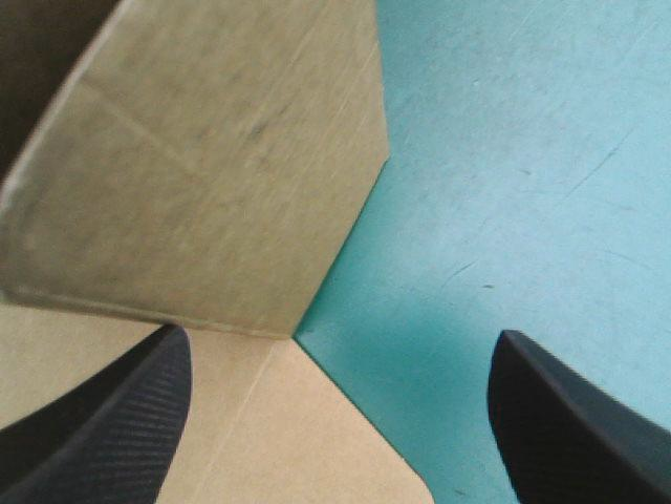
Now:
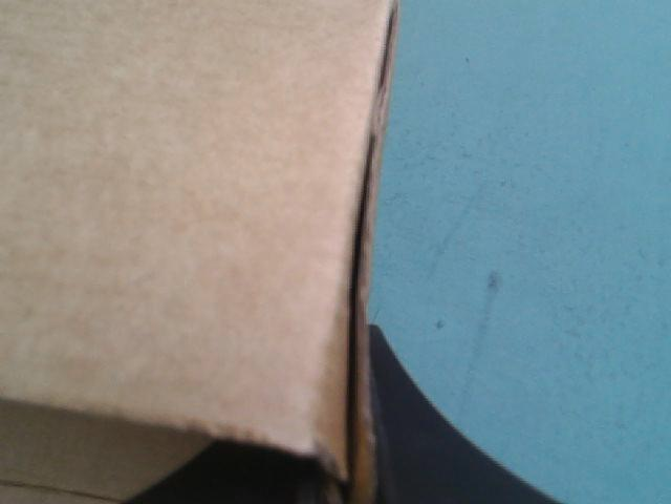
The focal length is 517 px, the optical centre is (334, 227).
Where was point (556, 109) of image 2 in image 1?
out of view
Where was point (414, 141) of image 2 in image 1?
out of view
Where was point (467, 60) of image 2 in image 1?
out of view
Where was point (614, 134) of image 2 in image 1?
out of view
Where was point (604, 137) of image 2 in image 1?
out of view
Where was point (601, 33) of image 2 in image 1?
out of view
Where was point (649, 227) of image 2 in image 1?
out of view
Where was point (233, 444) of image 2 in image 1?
on the gripper
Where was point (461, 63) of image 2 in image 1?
out of view
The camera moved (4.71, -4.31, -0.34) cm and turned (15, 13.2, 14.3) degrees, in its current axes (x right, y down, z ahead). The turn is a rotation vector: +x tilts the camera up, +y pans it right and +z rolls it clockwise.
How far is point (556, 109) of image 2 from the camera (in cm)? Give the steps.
Same point in image 1: out of view, so can't triangulate
Depth by eye: about 31.6 cm
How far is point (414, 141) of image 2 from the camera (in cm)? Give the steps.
Same point in image 1: out of view, so can't triangulate
Depth by eye: about 30.7 cm
